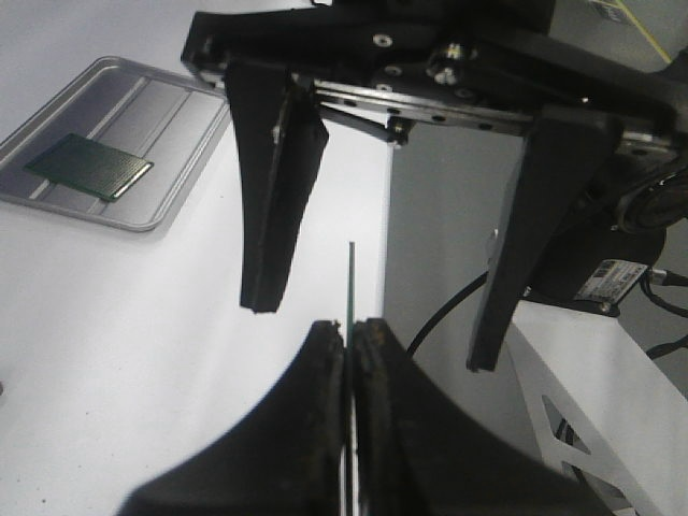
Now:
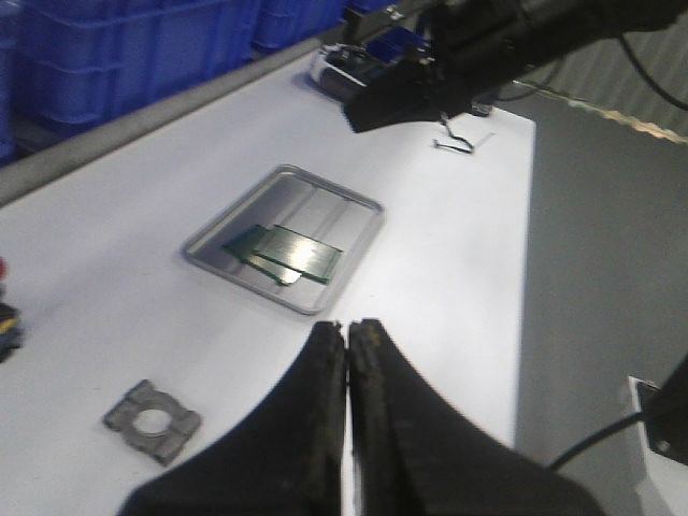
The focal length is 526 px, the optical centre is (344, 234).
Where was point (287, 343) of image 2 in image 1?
[116, 268]
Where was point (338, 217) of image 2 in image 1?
[176, 113]
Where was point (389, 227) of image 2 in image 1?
hidden
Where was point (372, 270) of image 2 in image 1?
[221, 168]
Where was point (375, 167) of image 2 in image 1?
hidden
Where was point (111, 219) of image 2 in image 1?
out of view
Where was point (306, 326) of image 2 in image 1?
[141, 244]
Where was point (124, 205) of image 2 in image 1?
out of view
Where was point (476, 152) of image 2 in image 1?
hidden
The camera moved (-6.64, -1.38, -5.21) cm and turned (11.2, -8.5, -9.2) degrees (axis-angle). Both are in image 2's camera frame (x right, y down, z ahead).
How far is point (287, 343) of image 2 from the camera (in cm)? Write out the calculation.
Same point in image 1: (116, 268)
Lens distortion: small
Corrected for the turn = (116, 268) rotated by (-11.2, 8.5, 9.2) degrees = (189, 339)
Disparity in x = 189 - 287 = -98 px
Pixels from centre = 189 - 344 = -155 px
Depth = (focal length · move right - pixels from centre · move ahead) / disparity = (526 · (-6.64) - (-155) · (-5.21)) / (-98) = (-3492.64 - 807.55) / (-98) = -4300.19 / (-98) = 43.9 cm
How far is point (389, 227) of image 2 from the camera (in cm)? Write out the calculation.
Same point in image 1: hidden, so can't triangulate
Estimated depth ≈ 63.8 cm
